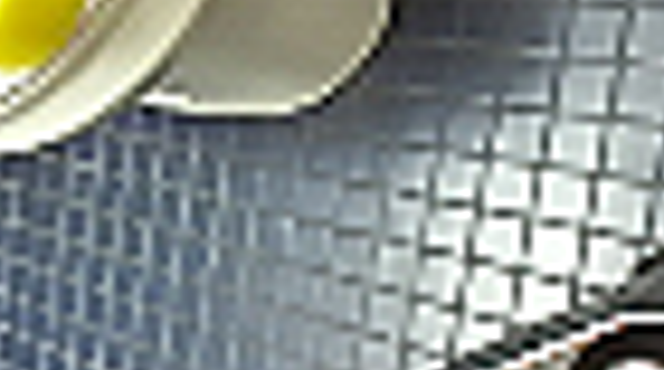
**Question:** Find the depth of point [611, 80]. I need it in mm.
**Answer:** 770 mm

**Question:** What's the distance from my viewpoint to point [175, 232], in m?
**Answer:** 1.048 m

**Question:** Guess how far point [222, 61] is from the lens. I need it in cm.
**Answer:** 76.7 cm

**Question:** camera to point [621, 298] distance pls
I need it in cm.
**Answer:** 56.5 cm

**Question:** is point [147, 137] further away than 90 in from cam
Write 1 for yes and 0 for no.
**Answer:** 0

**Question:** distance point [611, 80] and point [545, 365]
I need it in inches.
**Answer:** 13.1 in

